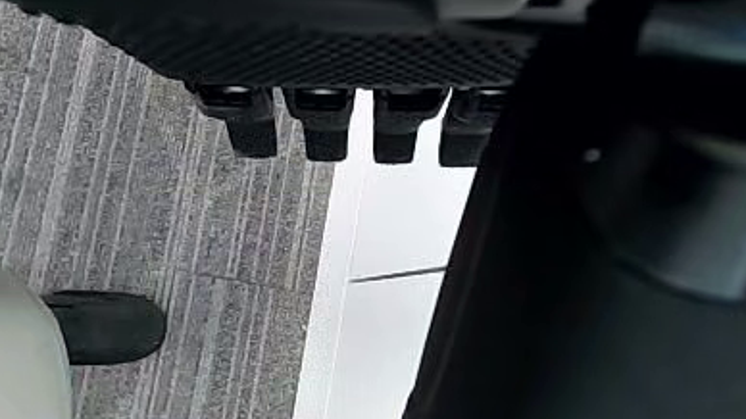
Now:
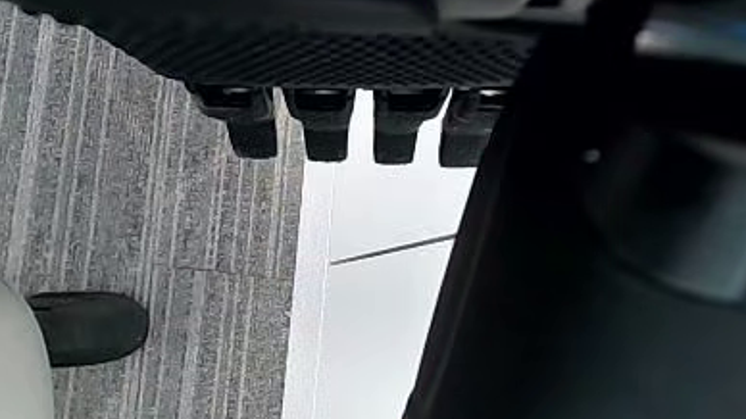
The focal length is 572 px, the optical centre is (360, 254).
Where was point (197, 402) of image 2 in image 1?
[207, 410]
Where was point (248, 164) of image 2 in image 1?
[277, 176]
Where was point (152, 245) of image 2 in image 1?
[176, 250]
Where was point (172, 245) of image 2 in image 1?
[195, 251]
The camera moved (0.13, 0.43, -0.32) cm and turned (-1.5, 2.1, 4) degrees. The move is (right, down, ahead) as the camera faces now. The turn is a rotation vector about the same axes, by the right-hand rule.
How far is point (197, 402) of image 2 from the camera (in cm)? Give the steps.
In image 1: (207, 410)
Lens distortion: small
With the camera's turn undone = (207, 410) rotated by (1.5, -2.1, -4) degrees = (196, 407)
Parallax in y = 407 − 402 = 5 px, too small to triangulate
Depth ≈ 59.7 cm
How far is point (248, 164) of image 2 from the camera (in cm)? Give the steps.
In image 1: (277, 176)
Lens distortion: small
With the camera's turn undone = (277, 176) rotated by (1.5, -2.1, -4) degrees = (249, 167)
Parallax in y = 167 − 164 = 3 px, too small to triangulate
Depth ≈ 63.9 cm
